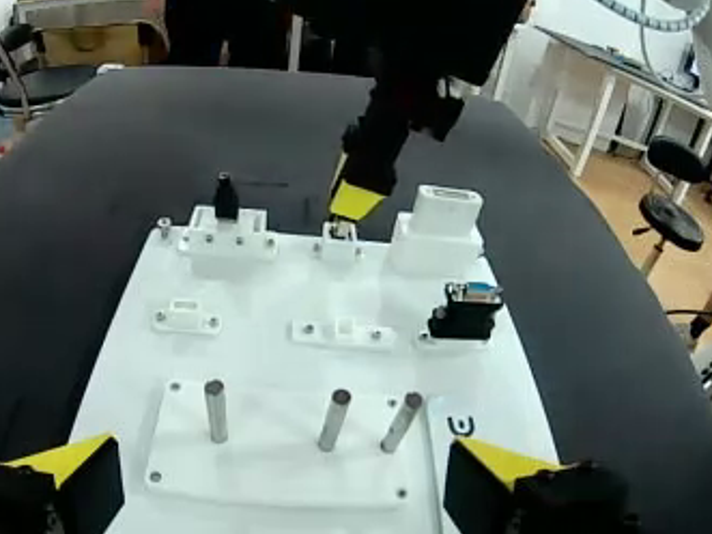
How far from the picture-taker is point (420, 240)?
0.305 metres

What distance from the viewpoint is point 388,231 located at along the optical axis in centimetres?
36.6

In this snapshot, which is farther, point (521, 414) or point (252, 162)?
point (252, 162)

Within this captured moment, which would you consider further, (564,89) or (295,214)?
(564,89)

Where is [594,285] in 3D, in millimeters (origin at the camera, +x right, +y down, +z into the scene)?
(212, 15, 361)

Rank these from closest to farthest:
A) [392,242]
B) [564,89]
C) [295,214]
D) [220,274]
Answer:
[220,274]
[392,242]
[295,214]
[564,89]

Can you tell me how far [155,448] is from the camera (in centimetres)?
17.9

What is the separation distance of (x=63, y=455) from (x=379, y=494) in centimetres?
14.3

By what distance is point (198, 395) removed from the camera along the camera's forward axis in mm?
207

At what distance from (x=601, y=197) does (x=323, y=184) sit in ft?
7.838

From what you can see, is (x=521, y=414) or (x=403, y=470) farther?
(x=521, y=414)

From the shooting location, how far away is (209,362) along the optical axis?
23.0 centimetres

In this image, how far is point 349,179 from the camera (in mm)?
257

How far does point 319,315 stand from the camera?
274 millimetres

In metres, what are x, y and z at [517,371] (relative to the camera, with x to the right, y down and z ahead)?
(0.102, 0.063, 0.264)

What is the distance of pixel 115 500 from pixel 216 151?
39.5 centimetres

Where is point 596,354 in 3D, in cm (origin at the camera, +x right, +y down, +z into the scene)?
(17.8, 6.1, 29.4)

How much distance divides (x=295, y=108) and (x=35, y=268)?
0.394 m

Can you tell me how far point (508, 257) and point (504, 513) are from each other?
0.313m

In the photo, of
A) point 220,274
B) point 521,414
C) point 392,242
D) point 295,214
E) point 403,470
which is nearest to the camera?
point 403,470

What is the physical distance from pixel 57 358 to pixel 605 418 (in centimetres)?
33.7

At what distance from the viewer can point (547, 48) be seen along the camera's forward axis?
7.796 ft

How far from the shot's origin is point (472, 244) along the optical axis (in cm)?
30.9
